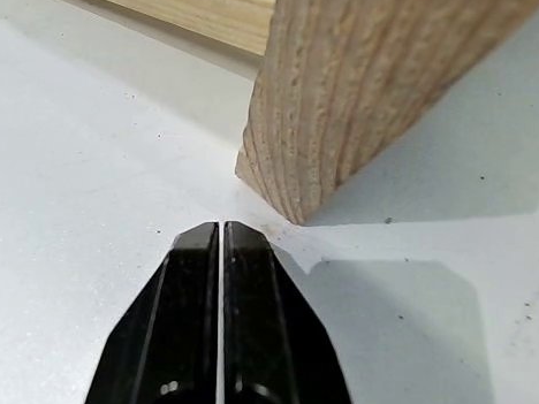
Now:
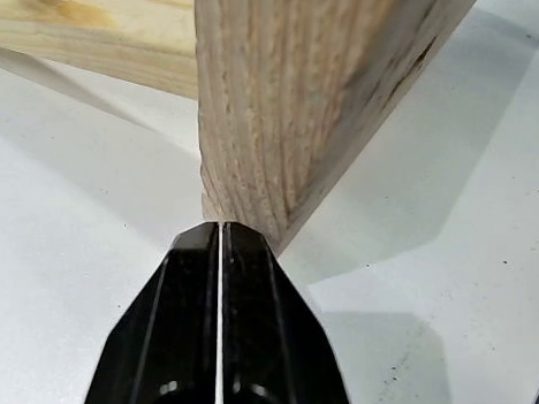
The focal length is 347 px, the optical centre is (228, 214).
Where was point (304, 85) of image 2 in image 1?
moved
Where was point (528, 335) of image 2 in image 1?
out of view
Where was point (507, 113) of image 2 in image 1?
out of view
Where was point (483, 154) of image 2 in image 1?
out of view
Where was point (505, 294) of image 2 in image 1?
out of view
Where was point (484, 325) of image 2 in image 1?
out of view
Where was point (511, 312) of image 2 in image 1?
out of view
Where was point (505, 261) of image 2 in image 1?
out of view
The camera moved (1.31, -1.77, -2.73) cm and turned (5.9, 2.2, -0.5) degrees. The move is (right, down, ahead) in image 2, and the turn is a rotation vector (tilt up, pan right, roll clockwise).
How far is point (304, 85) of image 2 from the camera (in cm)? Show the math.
Match in image 1: it moved, so can't triangulate
Estimated depth ≈ 6.3 cm
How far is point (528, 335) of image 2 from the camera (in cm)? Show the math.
Match in image 1: out of view, so can't triangulate
Estimated depth ≈ 12.7 cm
